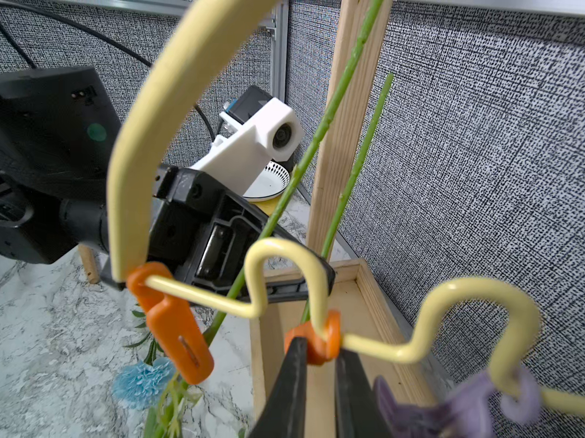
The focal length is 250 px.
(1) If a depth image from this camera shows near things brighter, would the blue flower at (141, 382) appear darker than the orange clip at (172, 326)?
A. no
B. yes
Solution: B
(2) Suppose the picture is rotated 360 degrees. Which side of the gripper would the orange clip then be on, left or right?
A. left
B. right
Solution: A
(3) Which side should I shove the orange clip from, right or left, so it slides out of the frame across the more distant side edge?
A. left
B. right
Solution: A
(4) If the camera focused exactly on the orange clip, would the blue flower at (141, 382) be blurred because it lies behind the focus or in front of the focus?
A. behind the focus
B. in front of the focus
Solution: A
